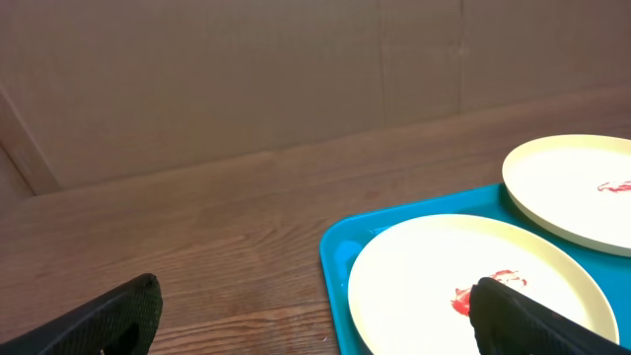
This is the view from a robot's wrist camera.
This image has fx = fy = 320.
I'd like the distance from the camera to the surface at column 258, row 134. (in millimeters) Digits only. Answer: 609
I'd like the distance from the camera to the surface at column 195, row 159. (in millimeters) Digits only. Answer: 621
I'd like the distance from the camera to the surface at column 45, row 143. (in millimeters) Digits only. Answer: 581
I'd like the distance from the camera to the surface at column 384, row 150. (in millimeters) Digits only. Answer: 533
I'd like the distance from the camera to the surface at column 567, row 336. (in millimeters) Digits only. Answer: 62
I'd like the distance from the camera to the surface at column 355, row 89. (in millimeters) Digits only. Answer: 585
